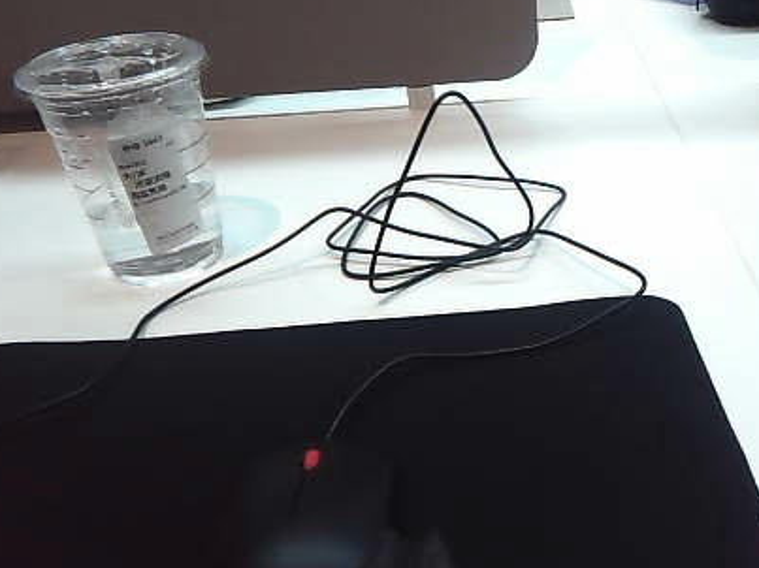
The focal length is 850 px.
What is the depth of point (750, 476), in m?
0.318
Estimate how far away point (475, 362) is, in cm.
39.1
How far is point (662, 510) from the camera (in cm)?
30.6
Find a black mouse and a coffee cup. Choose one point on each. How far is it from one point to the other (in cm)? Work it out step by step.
Black mouse: pixel (306, 540), depth ≈ 26.3 cm
Coffee cup: pixel (127, 157), depth ≈ 44.3 cm
Difference in the image plane ≈ 18.8 cm
Depth difference = 44.3 − 26.3 = 18.0 cm
Straight-line distance = √(difference in the image plane² + depth difference²) = √(18.8² + 18.0²) = 26.0 cm
